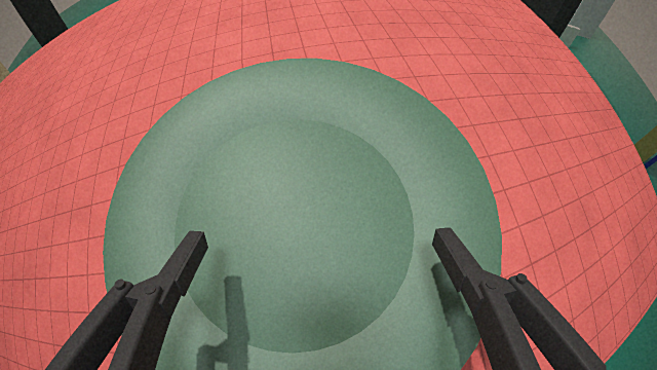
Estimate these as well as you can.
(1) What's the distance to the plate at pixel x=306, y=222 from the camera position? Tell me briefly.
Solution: I'd estimate 15.1 centimetres.
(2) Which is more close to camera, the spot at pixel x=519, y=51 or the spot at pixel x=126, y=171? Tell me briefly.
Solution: That's the spot at pixel x=126, y=171.
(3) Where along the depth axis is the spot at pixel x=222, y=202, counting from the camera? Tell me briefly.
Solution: That's 15.5 centimetres.
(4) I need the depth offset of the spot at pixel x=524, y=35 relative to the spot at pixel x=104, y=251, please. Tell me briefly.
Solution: It's 12.5 centimetres farther away.
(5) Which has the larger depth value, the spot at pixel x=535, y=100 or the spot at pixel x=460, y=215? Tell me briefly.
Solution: I think the spot at pixel x=535, y=100.
